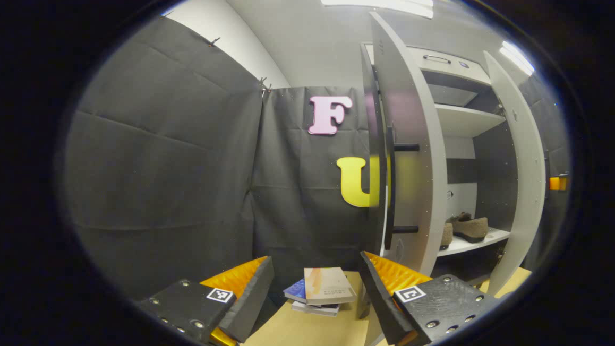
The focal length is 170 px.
**Distance of the point at [309, 233] from the lens?**
Maybe 95.5 centimeters.

**The point at [338, 230] is how far from the camera?**
Its depth is about 93.9 centimeters.

**How far are the point at [309, 233] and the point at [182, 258] from each other?**
The distance is about 72.2 centimeters.

**the depth at the point at [378, 180]?**
It's 40.9 centimeters away.

**Checking: how far is the point at [338, 131] from the point at [378, 180]?**
About 77.7 centimeters apart.

**Tell me the distance between the camera and the point at [338, 131].**
110.7 centimeters or so.

**How far from the camera would you say the point at [182, 258] is?**
Looks like 48.9 centimeters.

**Is it the point at [181, 145] or the point at [305, 88] that's closer to the camera?**
The point at [181, 145], I think.

